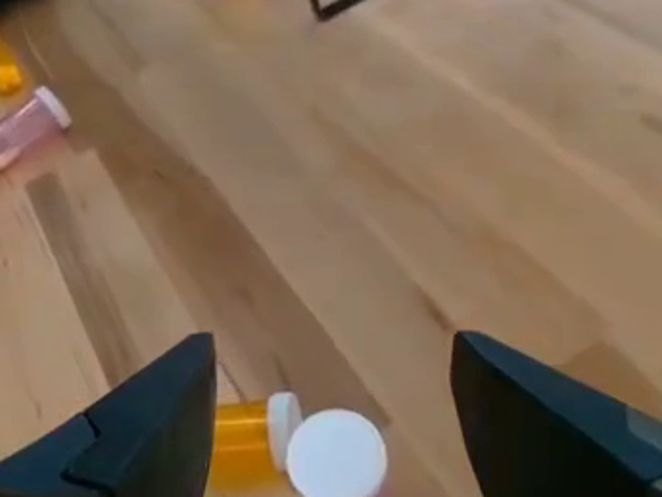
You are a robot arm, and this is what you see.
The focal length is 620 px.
Q1. Pixel (580, 298) — depth?
A1. Close to 25.1 centimetres.

Q2. Do you think pixel (202, 476) or pixel (10, 396) is closer to the camera?
A2. That's pixel (202, 476).

Q3. I want to know how far pixel (465, 490) is from the camera.
A3. I'd say 21.4 centimetres.

Q4. I want the one farther from the camera, pixel (536, 369) or pixel (225, 48).
A4. The farther one is pixel (225, 48).

